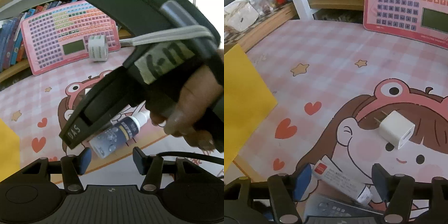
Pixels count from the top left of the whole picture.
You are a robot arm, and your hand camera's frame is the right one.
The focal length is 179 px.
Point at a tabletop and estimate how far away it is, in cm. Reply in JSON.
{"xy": [337, 45], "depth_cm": 32.0}
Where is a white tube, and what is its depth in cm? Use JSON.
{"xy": [340, 182], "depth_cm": 13.1}
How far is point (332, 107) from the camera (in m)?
0.24
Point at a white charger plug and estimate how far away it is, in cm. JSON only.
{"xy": [397, 132], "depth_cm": 17.1}
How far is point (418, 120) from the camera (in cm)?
19.8
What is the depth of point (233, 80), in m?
0.19
